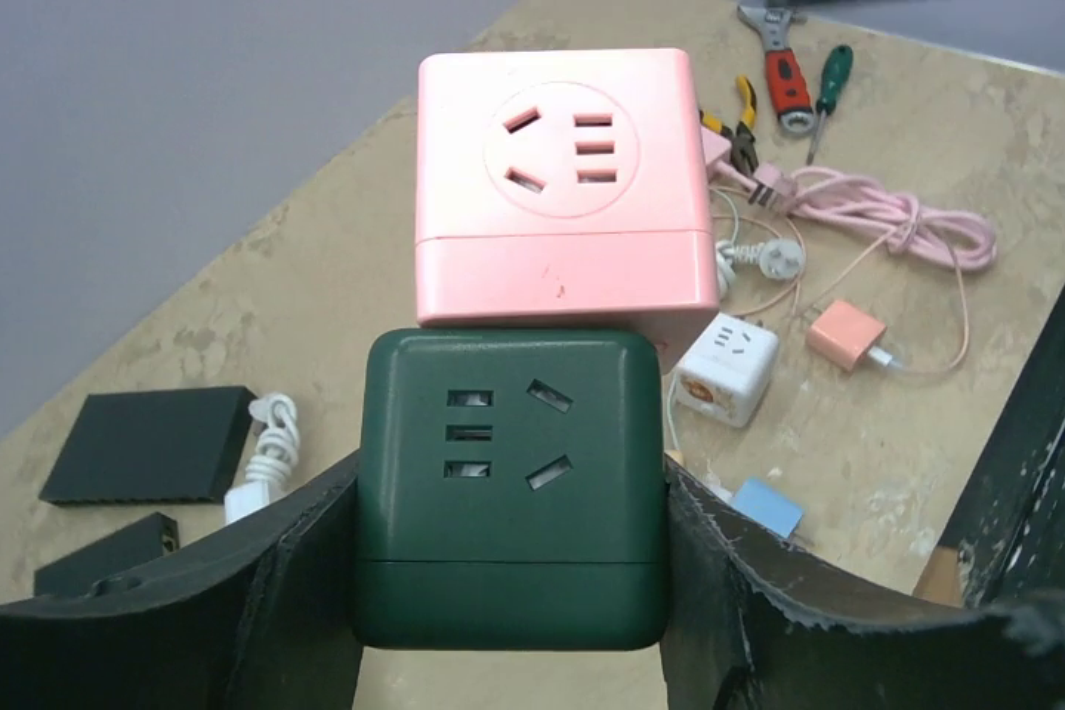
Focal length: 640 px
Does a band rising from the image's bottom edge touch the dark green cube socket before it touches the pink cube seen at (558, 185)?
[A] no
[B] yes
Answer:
[B] yes
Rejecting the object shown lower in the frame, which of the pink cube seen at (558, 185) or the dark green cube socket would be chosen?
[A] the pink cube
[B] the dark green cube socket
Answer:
[A] the pink cube
